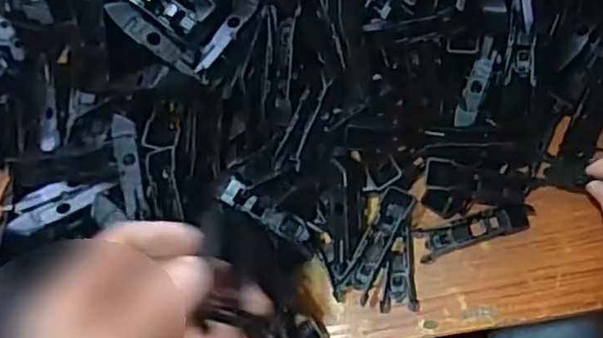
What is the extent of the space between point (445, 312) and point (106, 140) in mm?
223

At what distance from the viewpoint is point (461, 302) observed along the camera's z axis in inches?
14.15

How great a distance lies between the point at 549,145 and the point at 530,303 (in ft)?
0.324

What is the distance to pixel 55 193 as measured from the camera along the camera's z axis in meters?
0.402

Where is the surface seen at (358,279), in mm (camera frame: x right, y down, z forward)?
(34, 64, 361)

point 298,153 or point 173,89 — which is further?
point 173,89

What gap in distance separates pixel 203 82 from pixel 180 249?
0.409 feet

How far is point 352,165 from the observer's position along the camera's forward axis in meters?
0.372

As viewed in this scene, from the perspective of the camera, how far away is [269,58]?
1.231 ft

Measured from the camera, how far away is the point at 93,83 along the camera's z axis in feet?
1.348

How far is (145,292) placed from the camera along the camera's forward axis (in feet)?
0.928

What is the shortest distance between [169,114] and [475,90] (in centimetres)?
18.3

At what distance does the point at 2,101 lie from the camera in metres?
0.430

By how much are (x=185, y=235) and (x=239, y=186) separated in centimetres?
7.9

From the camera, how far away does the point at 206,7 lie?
380 millimetres

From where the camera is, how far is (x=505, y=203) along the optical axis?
14.12 inches

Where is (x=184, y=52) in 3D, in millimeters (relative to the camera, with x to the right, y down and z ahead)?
(-66, -69, 390)

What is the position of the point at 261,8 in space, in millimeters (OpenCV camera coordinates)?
(-21, -94, 373)

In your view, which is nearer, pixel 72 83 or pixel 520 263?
pixel 520 263

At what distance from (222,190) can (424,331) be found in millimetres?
143
